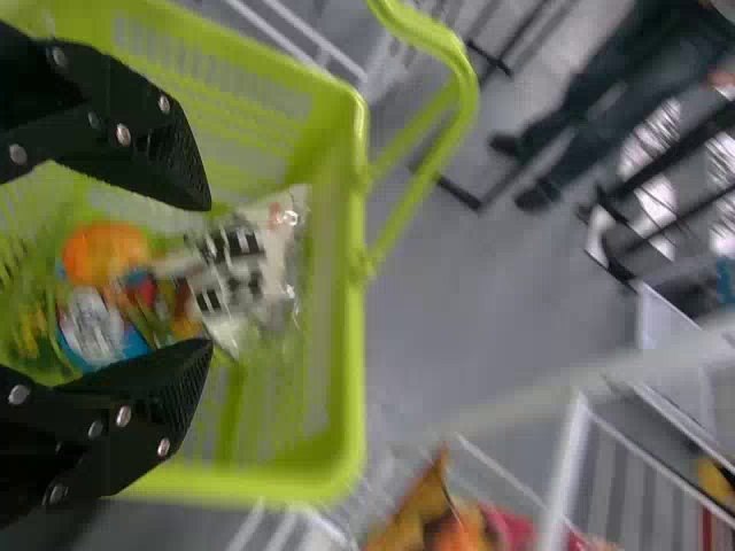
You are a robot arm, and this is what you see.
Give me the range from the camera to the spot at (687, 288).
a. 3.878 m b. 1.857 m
b.
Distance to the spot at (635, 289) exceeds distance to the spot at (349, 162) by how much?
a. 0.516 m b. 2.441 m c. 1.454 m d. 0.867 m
c.
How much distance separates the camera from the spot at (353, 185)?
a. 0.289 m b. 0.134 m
a.
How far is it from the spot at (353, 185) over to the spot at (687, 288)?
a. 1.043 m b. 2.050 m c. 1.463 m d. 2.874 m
b.
